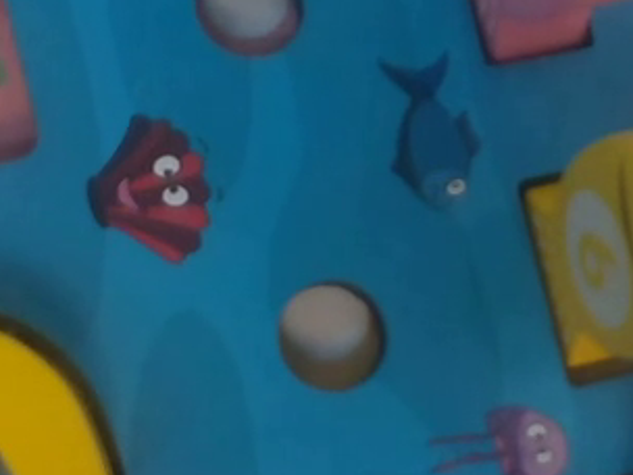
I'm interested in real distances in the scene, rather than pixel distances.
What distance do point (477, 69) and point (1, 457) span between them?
0.07 m

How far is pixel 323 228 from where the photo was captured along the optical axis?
0.466 ft

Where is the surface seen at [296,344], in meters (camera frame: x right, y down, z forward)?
(-0.002, 0.012, 0.141)

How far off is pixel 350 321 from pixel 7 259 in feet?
0.12

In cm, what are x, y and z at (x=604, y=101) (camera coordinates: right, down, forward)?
(3.4, -1.6, 14.7)

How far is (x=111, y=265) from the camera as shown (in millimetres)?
139

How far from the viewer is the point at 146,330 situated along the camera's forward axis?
13.8 centimetres

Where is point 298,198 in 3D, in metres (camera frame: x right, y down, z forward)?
(-0.002, -0.004, 0.142)

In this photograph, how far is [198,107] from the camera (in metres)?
0.14

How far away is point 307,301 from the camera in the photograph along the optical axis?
0.14 m

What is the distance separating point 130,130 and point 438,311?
0.04 metres

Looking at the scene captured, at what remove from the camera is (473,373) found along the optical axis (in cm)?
14.2

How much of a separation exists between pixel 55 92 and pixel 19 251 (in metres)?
0.02

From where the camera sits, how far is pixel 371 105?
0.14 m

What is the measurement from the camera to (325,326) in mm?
141

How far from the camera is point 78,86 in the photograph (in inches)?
5.58
